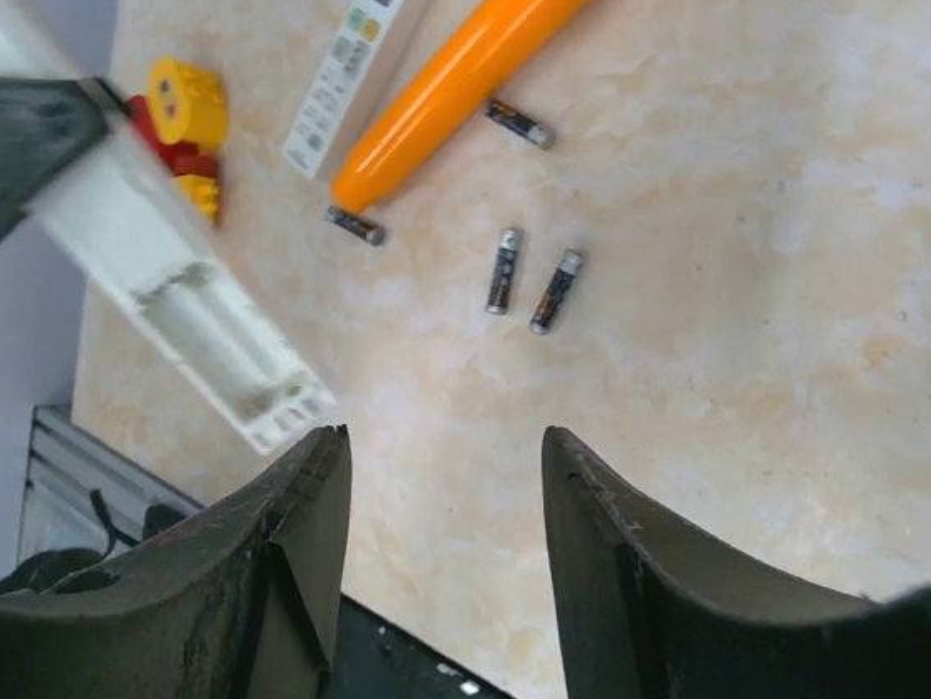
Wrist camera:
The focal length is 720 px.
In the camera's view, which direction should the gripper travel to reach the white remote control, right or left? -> left
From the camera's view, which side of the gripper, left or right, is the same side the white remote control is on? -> left
